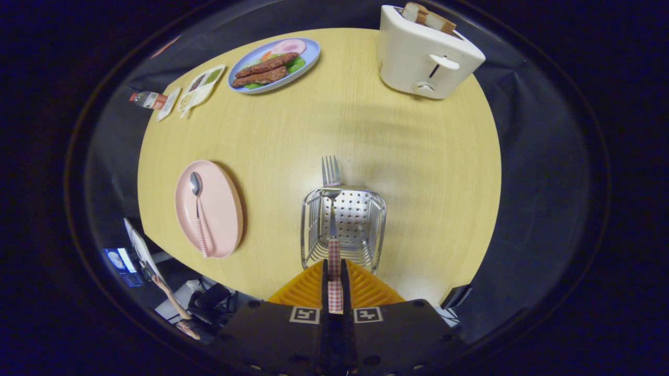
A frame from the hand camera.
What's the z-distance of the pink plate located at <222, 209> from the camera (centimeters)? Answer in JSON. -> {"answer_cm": 26}
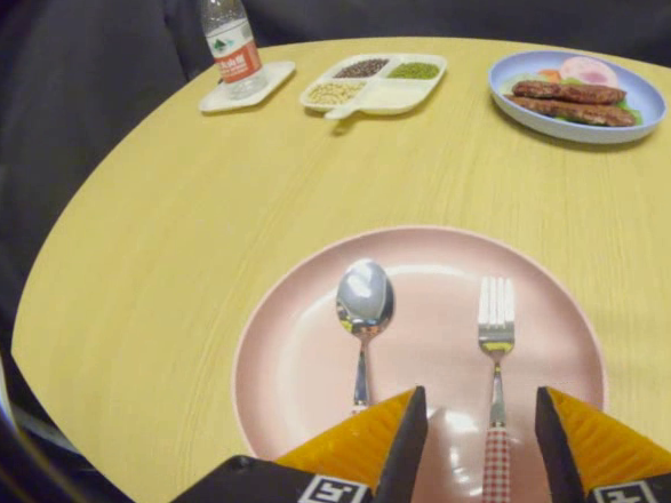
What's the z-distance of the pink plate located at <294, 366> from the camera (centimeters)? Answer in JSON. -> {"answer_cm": 22}
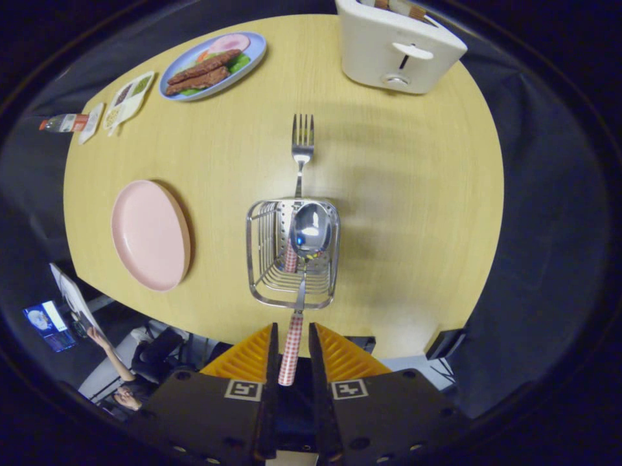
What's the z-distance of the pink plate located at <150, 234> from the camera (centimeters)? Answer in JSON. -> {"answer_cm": 29}
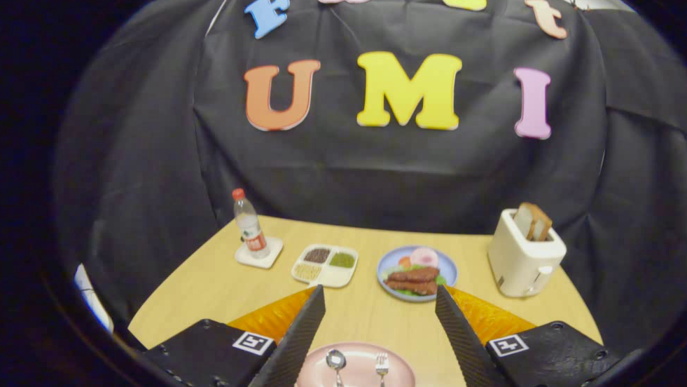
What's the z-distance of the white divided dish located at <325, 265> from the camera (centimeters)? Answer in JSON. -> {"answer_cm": 56}
